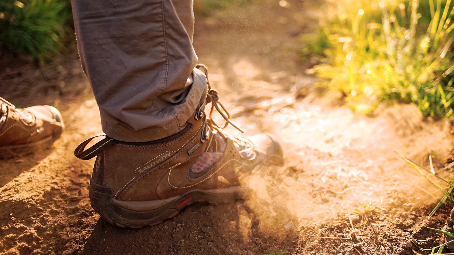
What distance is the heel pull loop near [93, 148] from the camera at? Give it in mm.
459
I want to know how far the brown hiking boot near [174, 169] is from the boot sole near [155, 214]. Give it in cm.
6.9
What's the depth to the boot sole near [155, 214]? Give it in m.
0.500
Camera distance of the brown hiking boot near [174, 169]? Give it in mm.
498
